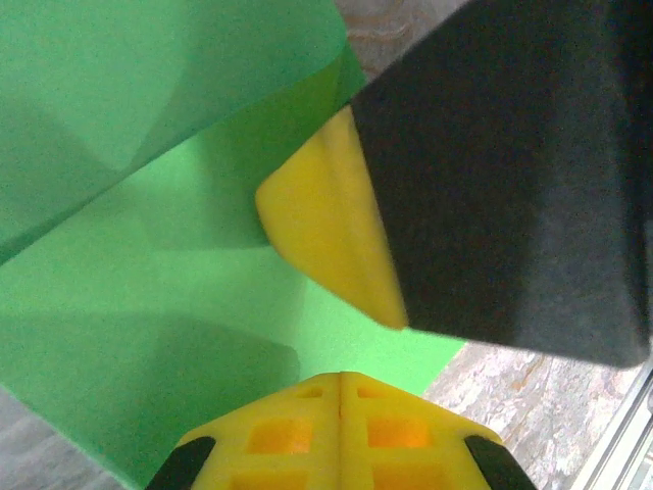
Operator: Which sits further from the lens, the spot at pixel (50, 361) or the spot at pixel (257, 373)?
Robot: the spot at pixel (257, 373)
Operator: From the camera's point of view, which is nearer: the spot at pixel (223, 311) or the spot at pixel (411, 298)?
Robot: the spot at pixel (411, 298)
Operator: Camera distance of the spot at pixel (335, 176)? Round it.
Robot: approx. 2 inches
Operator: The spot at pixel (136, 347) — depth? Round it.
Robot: approx. 3 inches
